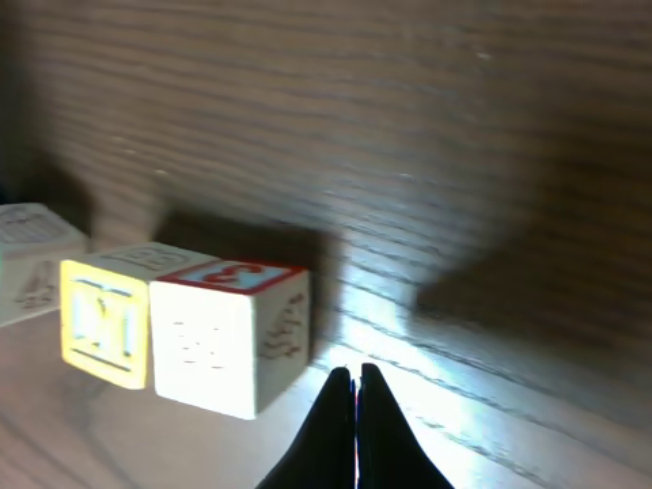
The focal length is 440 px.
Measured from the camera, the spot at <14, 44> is 6.3in away.
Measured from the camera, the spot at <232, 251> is 5.3in away.
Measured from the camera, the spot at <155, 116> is 5.5in away.
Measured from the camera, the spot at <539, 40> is 3.7in away.
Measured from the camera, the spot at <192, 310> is 4.2in away.
